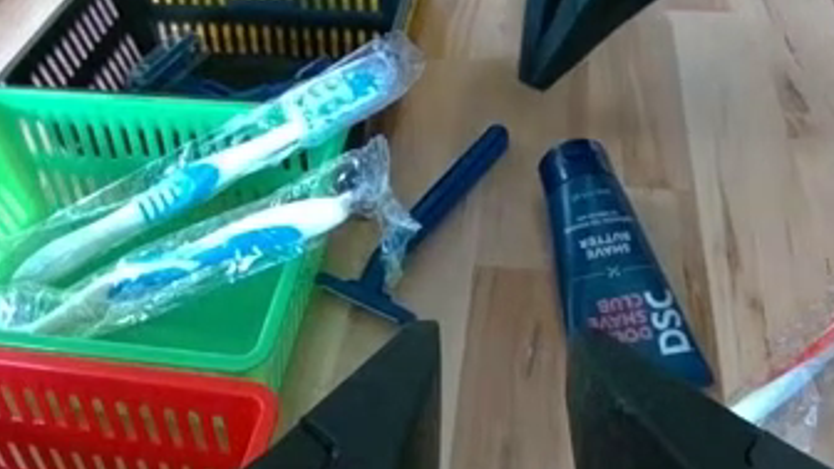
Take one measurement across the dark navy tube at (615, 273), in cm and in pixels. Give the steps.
Real span ≈ 3.6 cm
Endpoints: (561, 300), (653, 256)
Apparent span = sqrt((653 - 561)^2 + (300 - 256)^2) = 102 px
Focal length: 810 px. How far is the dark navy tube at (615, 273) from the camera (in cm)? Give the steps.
Distance = focal length * real span / apparent span = 810 * 3.6 / 102 = 28.6 cm
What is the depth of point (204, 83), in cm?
38.2
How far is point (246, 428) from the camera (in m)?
0.208
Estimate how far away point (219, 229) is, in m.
0.239
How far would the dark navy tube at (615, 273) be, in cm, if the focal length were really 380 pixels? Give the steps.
Distance = focal length * real span / apparent span = 380 * 3.6 / 102 = 13.4 cm
